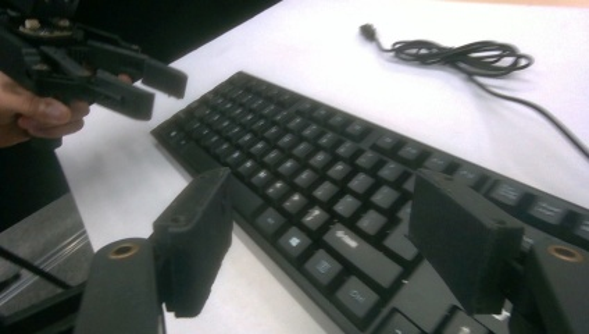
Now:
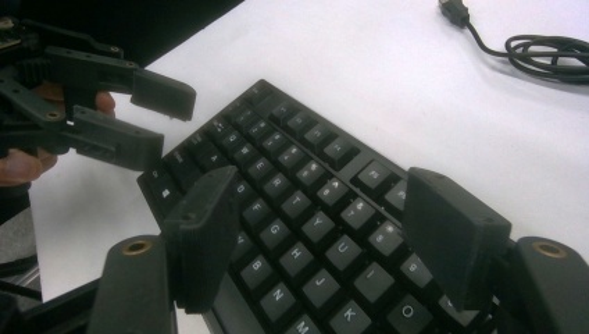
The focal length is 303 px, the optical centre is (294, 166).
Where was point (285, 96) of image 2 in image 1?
[256, 78]
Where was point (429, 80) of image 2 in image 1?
[350, 68]
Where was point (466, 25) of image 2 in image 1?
[373, 39]
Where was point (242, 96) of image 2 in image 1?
[227, 80]
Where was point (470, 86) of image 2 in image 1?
[373, 70]
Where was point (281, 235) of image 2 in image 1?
[251, 140]
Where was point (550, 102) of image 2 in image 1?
[415, 73]
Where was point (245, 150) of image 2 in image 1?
[228, 106]
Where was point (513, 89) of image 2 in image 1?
[396, 69]
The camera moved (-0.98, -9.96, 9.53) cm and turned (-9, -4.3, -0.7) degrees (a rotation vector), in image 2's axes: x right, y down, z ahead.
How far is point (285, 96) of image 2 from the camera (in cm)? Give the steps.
Same point in image 1: (256, 78)
Lens distortion: small
Corrected for the turn = (256, 78) rotated by (9, 4.3, 0.7) degrees = (279, 24)
Parallax in y = 24 - 96 = -72 px
Pixels from centre = 24 - 166 = -142 px
Depth = (focal length * move down - pixels from centre * move ahead) / parallax = (303 * (-9.96) - (-142) * 9.53) / (-72) = (-3017.88 - (-1353.26)) / (-72) = -1664.62 / (-72) = 23.1 cm
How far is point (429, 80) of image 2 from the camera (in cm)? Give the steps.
Same point in image 1: (350, 68)
Lens distortion: small
Corrected for the turn = (350, 68) rotated by (9, 4.3, 0.7) degrees = (380, 11)
Parallax in y = 11 - 80 = -69 px
Pixels from centre = 11 - 166 = -155 px
Depth = (focal length * move down - pixels from centre * move ahead) / parallax = (303 * (-9.96) - (-155) * 9.53) / (-69) = (-3017.88 - (-1477.15)) / (-69) = -1540.73 / (-69) = 22.3 cm
